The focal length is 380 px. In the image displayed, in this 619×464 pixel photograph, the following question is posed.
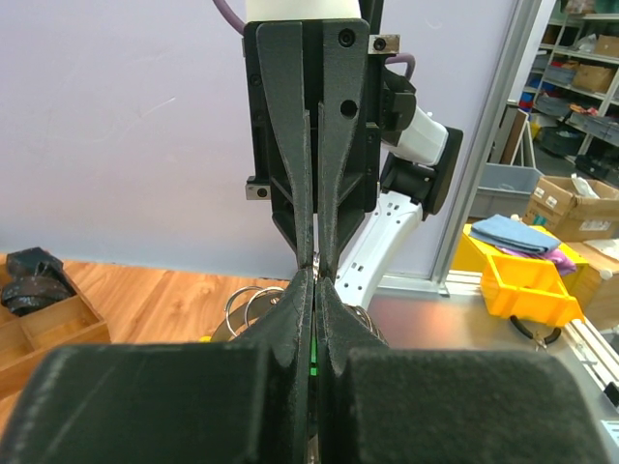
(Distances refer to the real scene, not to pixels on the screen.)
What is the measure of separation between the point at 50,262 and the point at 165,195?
0.758 feet

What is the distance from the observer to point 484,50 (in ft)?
2.01

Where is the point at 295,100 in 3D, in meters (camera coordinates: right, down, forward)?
(-0.009, -0.062, 0.172)

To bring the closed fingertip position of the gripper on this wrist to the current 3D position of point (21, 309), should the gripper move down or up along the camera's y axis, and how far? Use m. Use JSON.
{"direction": "down", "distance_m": 0.092}

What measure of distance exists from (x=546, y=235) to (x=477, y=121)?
752 millimetres

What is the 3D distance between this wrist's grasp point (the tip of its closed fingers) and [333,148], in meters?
0.06

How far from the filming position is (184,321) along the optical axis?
652 mm

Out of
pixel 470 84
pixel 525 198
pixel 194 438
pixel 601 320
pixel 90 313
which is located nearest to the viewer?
pixel 194 438

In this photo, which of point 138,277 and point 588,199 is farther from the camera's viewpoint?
point 588,199

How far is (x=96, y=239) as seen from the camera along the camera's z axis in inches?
31.80

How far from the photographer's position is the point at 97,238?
80.6cm

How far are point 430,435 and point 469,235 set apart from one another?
1343mm

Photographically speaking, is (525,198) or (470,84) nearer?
(470,84)

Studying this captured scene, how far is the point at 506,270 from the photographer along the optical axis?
792mm

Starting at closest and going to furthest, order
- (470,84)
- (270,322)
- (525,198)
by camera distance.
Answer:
(270,322), (470,84), (525,198)

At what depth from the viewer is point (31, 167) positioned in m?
0.73

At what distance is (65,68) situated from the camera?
0.64 m

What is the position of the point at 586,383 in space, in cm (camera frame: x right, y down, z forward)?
(44.8, 24.5, 61.7)

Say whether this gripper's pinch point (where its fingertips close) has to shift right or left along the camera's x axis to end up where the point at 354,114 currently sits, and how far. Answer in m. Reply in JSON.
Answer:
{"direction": "right", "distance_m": 0.019}

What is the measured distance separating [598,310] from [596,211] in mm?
369

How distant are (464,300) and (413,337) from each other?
0.588ft

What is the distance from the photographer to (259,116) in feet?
0.65

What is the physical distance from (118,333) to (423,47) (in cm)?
68.2

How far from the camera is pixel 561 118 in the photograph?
513.5cm

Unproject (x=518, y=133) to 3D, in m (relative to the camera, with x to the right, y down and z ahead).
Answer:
(2.023, -1.010, 3.725)

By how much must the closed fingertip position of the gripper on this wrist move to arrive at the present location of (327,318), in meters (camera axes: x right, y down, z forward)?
(0.004, 0.003, -0.053)

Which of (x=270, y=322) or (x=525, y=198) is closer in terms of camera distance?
(x=270, y=322)
